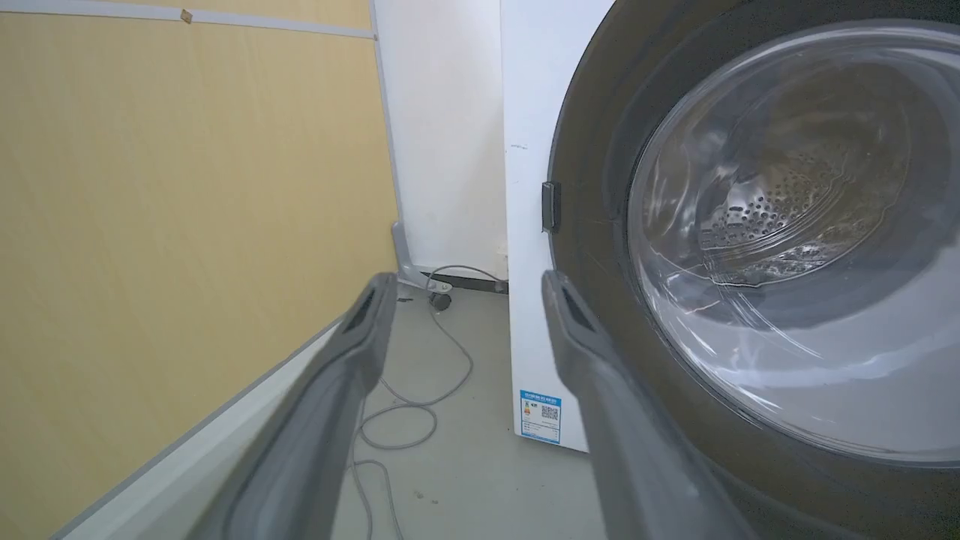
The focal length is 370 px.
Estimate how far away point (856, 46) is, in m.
0.308
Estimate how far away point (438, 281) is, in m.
1.217
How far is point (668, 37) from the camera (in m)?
0.333
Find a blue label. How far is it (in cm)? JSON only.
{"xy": [539, 415], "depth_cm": 62.8}
